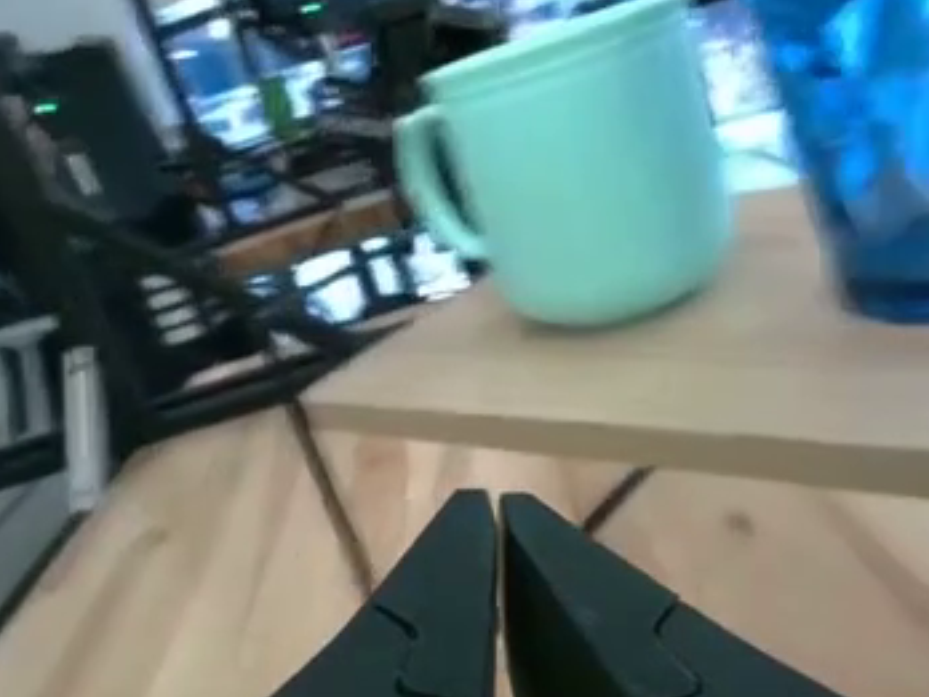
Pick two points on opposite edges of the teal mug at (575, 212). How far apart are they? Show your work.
True size ≈ 8.6 cm
Opposite edges: (531, 35), (603, 323)
Apparent size = √((603 - 531)² + (323 - 35)²) = 297 px
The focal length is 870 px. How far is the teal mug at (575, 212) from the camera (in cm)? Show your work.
Depth = focal length · true size / apparent size = 870 · 8.6 / 297 = 25.2 cm
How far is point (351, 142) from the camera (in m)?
0.597
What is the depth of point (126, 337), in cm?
80.5
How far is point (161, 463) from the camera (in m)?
0.755
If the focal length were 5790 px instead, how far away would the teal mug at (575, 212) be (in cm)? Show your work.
Depth = focal length · true size / apparent size = 5790 · 8.6 / 297 = 167.7 cm
